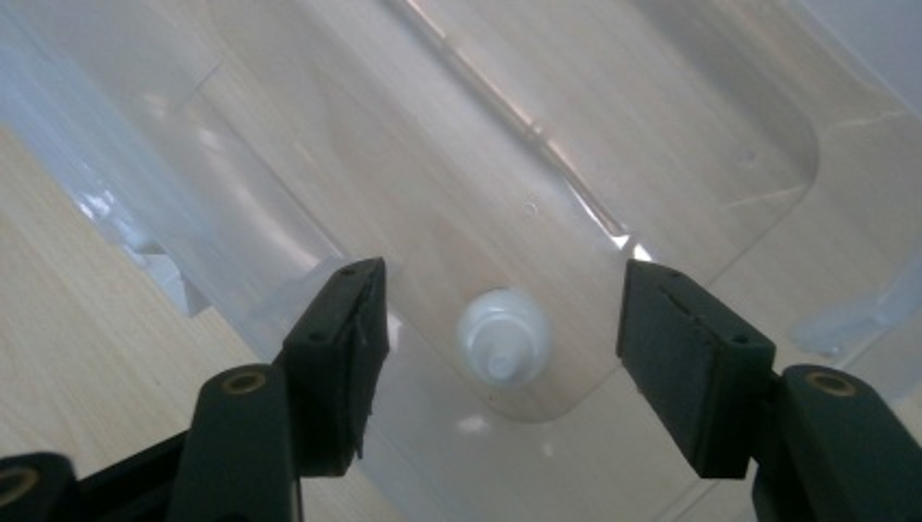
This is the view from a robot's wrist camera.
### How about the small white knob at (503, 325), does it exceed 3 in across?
no

